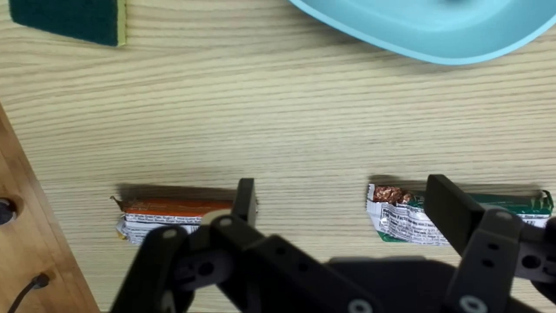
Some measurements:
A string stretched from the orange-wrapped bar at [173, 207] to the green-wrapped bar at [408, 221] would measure 0.19m.
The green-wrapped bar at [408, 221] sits 0.24m from the camera.
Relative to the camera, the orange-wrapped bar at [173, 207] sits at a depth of 0.26m.
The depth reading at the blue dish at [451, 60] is 0.18m.
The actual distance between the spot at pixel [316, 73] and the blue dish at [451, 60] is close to 0.08m.
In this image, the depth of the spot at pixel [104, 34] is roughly 0.21m.
